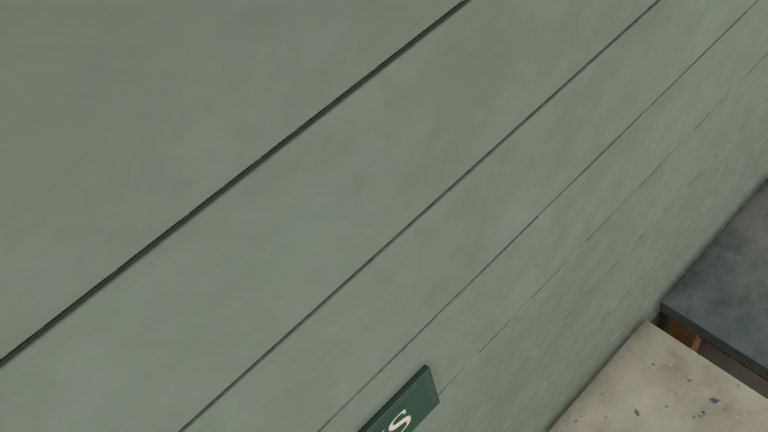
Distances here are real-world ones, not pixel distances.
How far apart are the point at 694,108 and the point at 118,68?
0.764m

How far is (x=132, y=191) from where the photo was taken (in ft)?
1.032

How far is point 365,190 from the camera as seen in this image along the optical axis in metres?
0.444

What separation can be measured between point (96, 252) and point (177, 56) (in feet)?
0.335

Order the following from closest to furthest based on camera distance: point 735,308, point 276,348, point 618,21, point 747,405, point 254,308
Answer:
1. point 254,308
2. point 276,348
3. point 618,21
4. point 747,405
5. point 735,308

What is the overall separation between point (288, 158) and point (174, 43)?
0.103 metres

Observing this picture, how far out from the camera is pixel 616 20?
57.1cm

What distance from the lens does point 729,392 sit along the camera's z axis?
1.184 metres

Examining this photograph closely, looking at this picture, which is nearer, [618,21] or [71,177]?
[71,177]

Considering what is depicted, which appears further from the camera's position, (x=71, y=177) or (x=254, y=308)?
(x=254, y=308)

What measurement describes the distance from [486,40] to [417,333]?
11.29 inches

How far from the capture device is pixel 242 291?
40.9 centimetres

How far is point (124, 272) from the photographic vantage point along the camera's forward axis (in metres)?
0.337

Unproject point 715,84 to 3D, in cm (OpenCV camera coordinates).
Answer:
(42.6, -16.9, 85.6)

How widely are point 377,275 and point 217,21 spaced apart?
26.0 centimetres

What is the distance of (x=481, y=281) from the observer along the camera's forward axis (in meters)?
0.657

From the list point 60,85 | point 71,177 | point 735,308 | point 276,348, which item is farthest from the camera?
point 735,308

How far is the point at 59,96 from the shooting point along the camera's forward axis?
26.7cm

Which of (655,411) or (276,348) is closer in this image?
(276,348)

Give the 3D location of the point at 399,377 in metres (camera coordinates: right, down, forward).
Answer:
(0.015, 0.155, 0.638)

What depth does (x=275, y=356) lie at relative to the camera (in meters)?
0.471

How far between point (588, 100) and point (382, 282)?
264 millimetres

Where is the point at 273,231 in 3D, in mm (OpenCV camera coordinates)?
(-66, 9, 400)
